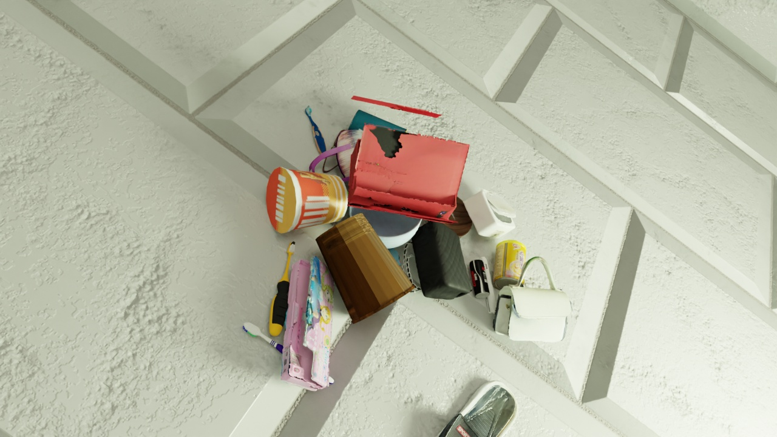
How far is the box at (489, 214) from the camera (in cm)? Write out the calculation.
Edges: (479, 191), (502, 235)
Physical size: about 11.4 cm
Apparent size = sqrt((502 - 479)^2 + (235 - 191)^2) = 50 px
Focal length: about 560 px
Distance = focal length * physical size / apparent size = 560 * 11.4 / 50 = 127.7 cm
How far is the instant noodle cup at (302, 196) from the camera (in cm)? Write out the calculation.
Edges: (265, 200), (348, 200)
Physical size: about 16.0 cm
Apparent size = 348 - 265 = 83 px
Distance = focal length * physical size / apparent size = 560 * 16.0 / 83 = 108.0 cm
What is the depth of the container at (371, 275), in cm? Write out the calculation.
Edges: (336, 223), (385, 307)
Physical size: about 17.8 cm
Apparent size = sqrt((385 - 336)^2 + (307 - 223)^2) = 97 px
Distance = focal length * physical size / apparent size = 560 * 17.8 / 97 = 102.8 cm
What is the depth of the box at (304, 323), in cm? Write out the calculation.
Edges: (312, 256), (311, 390)
Physical size: about 23.4 cm
Apparent size = sqrt((312 - 311)^2 + (390 - 256)^2) = 134 px
Distance = focal length * physical size / apparent size = 560 * 23.4 / 134 = 97.8 cm
